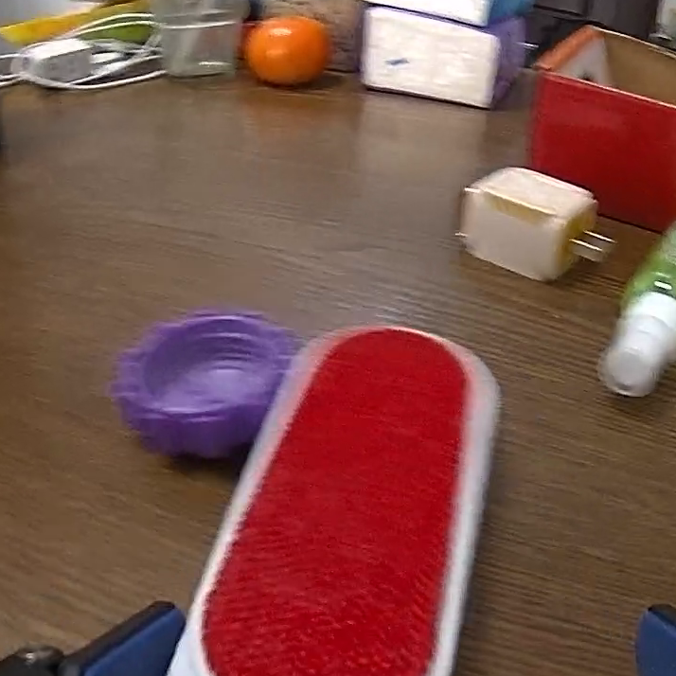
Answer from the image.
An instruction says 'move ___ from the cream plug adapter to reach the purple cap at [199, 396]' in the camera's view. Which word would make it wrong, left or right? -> right
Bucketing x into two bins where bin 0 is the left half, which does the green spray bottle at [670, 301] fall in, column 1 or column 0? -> column 1
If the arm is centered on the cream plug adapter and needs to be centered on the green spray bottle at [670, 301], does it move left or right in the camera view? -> right
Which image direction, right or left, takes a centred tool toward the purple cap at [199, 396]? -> left
